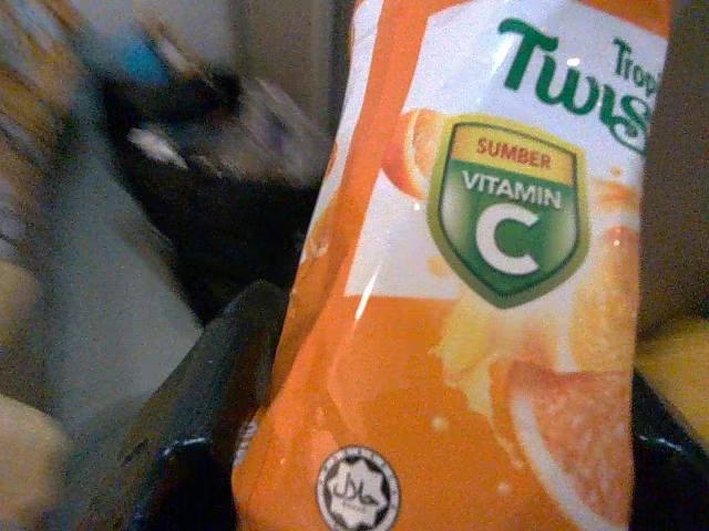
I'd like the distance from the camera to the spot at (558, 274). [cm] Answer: 6.0 cm
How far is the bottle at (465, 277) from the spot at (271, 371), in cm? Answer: 3.2 cm
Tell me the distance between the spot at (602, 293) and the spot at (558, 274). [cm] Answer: 0.7 cm
